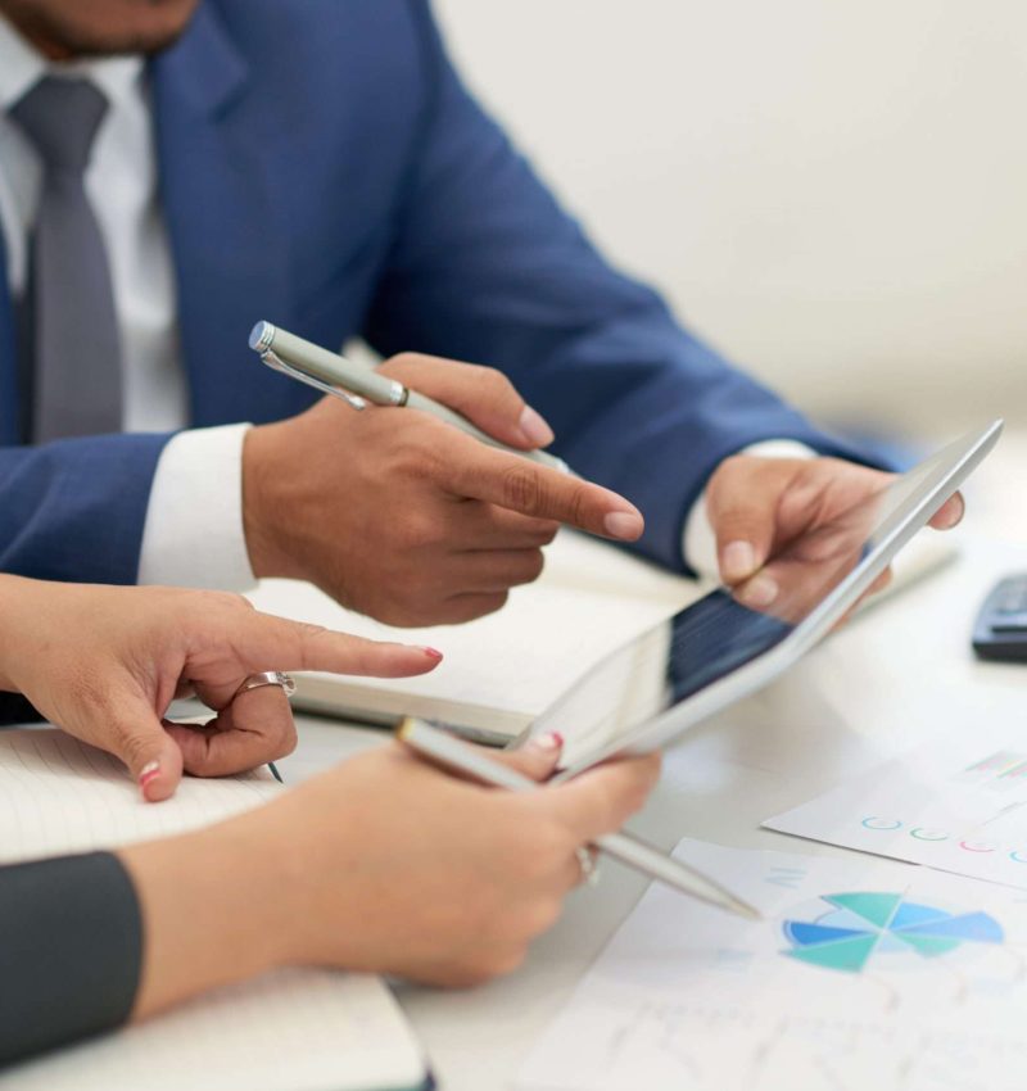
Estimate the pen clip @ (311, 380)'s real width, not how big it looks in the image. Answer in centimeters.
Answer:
0.4 cm.
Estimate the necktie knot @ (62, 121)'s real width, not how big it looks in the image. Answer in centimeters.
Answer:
4.6 cm.
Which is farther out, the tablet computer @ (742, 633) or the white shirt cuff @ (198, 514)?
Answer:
The white shirt cuff.
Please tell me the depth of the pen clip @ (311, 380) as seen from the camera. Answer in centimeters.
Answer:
81.1 cm.
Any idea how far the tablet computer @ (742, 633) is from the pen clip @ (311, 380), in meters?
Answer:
0.209 m.
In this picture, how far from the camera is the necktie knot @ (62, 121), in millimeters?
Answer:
1142 mm.
